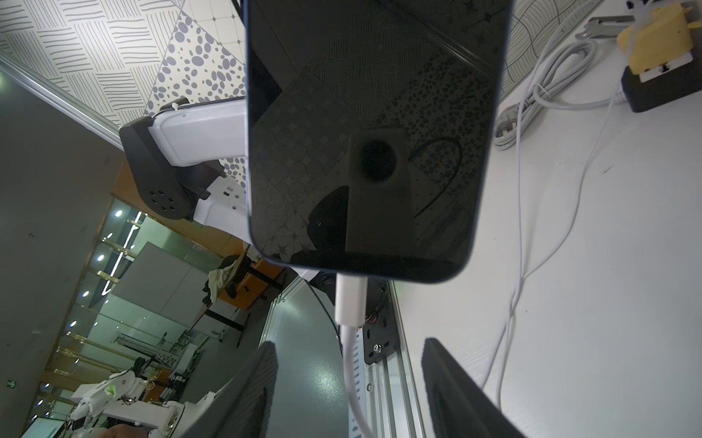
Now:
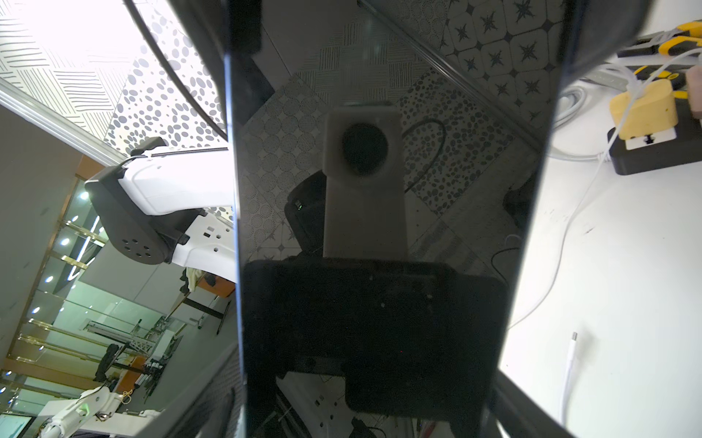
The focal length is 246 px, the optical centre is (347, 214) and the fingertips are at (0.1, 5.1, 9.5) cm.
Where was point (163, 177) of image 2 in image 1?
[188, 125]
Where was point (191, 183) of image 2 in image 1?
[212, 130]
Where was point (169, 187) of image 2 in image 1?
[192, 135]
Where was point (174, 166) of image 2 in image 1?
[198, 115]
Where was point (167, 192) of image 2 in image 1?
[191, 140]
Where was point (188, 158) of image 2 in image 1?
[210, 108]
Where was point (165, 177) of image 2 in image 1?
[190, 124]
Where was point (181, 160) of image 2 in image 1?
[204, 110]
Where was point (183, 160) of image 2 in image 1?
[206, 109]
